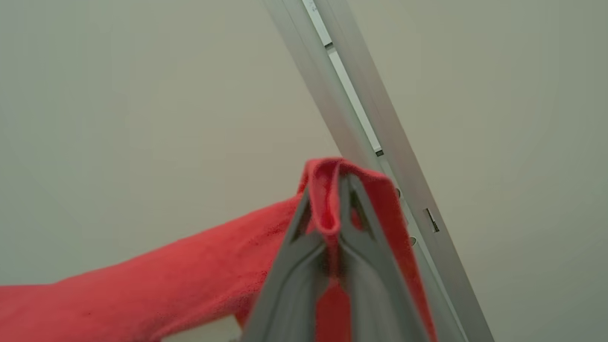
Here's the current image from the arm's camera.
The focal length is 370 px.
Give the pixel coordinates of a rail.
(327, 54)
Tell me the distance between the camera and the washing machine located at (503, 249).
Not in frame.
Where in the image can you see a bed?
Can't see any bed.
